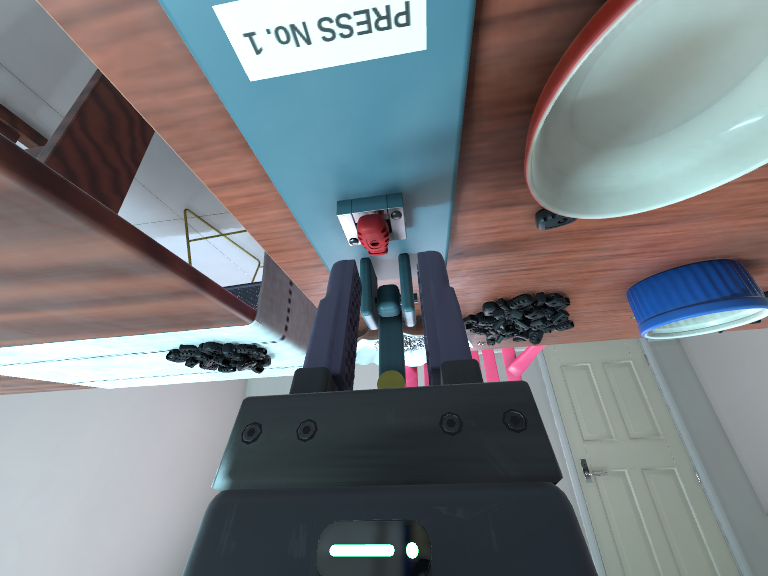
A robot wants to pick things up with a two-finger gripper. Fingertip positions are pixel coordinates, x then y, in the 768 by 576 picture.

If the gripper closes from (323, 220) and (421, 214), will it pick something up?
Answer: Yes

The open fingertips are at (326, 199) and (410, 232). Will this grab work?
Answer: No

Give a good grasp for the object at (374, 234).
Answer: [[323, 227], [425, 214]]

